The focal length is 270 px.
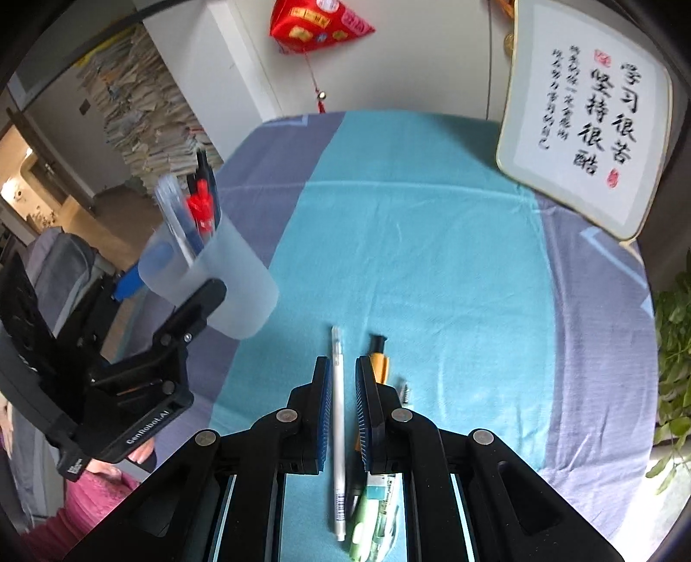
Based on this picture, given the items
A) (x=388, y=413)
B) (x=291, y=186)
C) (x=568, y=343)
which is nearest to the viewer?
(x=388, y=413)

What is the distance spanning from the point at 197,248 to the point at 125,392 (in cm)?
8.9

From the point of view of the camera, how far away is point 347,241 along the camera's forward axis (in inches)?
9.19

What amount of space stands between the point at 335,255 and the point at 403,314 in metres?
0.079

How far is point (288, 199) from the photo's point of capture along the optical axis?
0.276 m

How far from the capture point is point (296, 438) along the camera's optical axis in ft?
0.237

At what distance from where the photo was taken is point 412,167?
0.261 metres

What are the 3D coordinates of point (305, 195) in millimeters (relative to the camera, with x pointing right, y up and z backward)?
(-41, 108, -273)

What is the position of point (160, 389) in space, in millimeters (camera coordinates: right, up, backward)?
(-87, -45, -99)

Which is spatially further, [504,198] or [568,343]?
[504,198]

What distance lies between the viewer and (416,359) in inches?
6.95

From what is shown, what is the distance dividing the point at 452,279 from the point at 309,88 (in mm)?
605

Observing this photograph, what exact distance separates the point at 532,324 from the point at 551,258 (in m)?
0.070

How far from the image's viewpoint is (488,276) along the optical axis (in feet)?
0.626

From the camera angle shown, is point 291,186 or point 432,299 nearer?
point 432,299

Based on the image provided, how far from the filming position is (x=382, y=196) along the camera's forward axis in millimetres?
249

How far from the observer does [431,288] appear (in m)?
0.197

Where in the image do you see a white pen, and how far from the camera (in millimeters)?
[338,432], 160 millimeters
